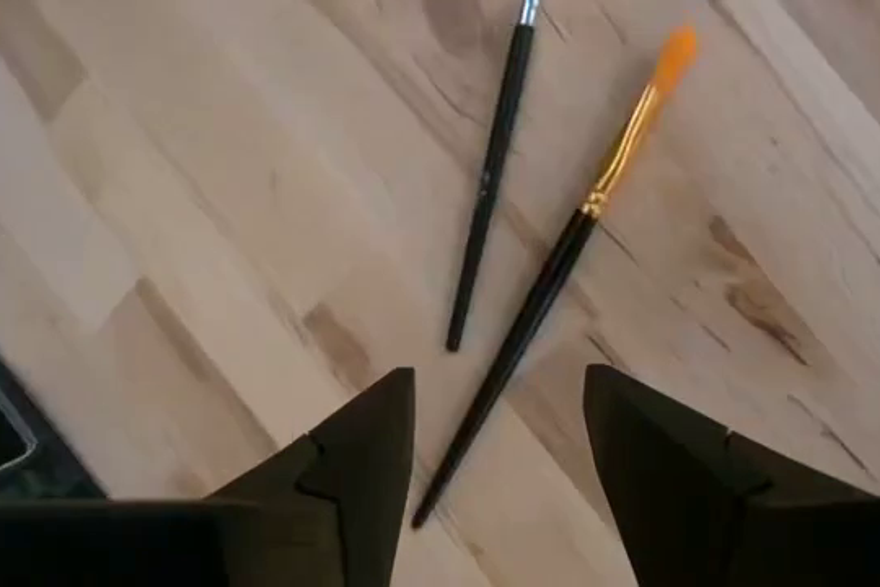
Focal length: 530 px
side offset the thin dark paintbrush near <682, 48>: 52 mm to the right.
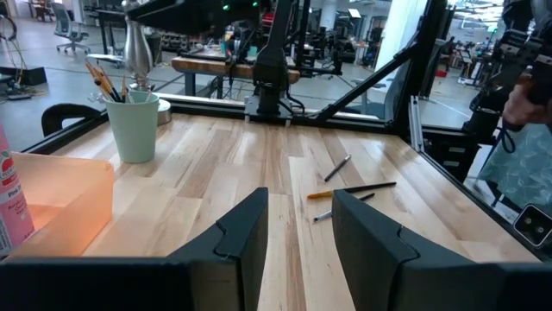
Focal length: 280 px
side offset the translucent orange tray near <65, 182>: 274 mm to the left.
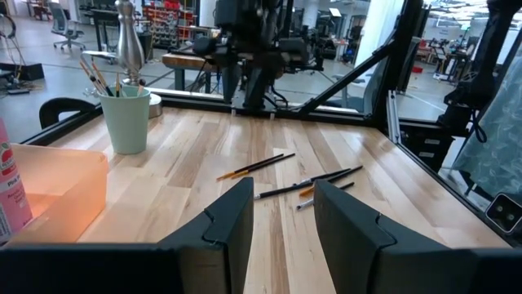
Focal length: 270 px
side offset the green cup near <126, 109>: 237 mm to the left.
